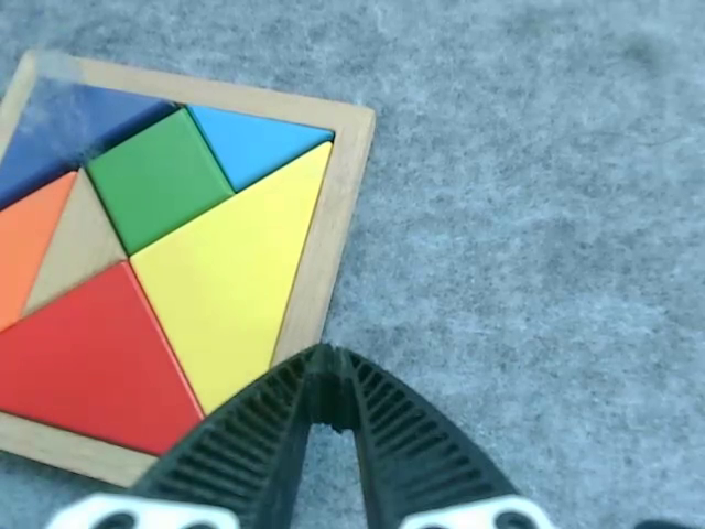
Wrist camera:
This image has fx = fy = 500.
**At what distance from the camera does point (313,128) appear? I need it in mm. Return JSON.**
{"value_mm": 150}

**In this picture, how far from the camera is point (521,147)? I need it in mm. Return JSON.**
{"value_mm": 151}

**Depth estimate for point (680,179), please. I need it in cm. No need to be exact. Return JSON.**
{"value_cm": 15}

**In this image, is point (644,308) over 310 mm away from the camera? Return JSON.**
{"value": false}

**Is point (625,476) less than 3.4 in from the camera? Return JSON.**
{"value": false}

